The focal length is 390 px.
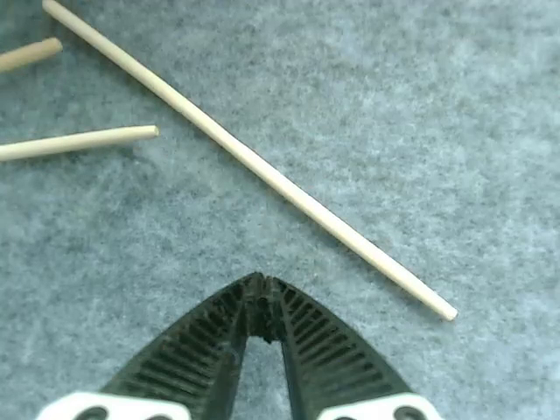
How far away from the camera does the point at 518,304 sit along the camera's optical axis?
0.13m

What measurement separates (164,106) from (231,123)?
2.7cm

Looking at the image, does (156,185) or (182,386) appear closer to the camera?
(182,386)

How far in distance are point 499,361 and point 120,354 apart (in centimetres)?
12.8

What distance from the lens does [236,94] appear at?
0.15 metres

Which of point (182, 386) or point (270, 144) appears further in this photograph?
point (270, 144)

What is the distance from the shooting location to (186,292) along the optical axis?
0.14 m

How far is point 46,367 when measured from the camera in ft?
0.45

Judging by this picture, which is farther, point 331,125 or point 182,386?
point 331,125

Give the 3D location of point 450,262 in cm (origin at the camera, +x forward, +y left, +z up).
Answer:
(13.8, -5.6, -1.8)

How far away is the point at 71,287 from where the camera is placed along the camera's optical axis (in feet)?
0.47

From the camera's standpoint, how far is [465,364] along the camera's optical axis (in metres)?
0.13

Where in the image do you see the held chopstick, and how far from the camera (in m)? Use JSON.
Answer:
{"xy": [26, 54], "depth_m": 0.155}

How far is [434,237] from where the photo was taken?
0.458 ft

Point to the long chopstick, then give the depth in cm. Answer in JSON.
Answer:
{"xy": [249, 161], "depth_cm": 14.1}

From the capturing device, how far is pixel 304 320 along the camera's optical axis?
102 mm

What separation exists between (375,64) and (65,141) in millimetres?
120

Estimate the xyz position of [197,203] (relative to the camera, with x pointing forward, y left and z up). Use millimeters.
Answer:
(145, 34, 3)

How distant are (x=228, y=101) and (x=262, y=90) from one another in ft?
0.04
